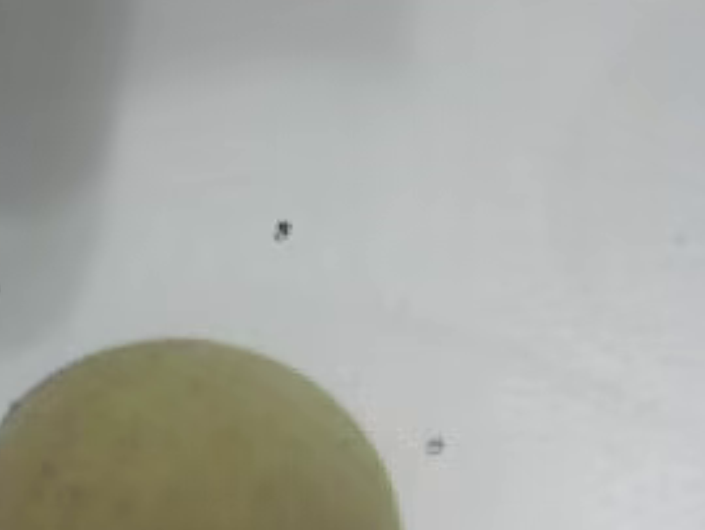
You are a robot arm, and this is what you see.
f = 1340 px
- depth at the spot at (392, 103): 29.2 cm
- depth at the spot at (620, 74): 29.5 cm
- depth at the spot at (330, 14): 29.0 cm
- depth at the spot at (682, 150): 29.7 cm
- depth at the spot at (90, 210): 28.8 cm
